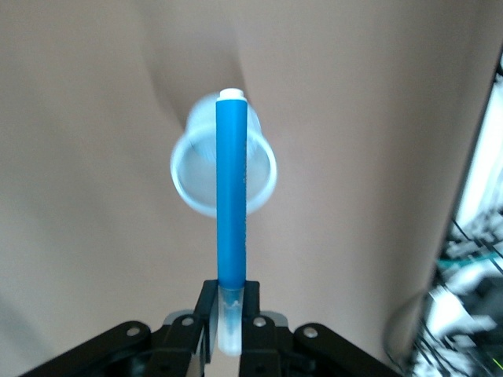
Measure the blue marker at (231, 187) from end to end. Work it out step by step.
Actual span ≈ 12.8 cm
Opposite edges: (231, 89), (231, 355)
Apparent span = 355 − 89 = 266 px
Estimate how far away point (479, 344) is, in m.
0.601
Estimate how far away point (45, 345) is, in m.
0.513
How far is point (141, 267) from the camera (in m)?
0.437
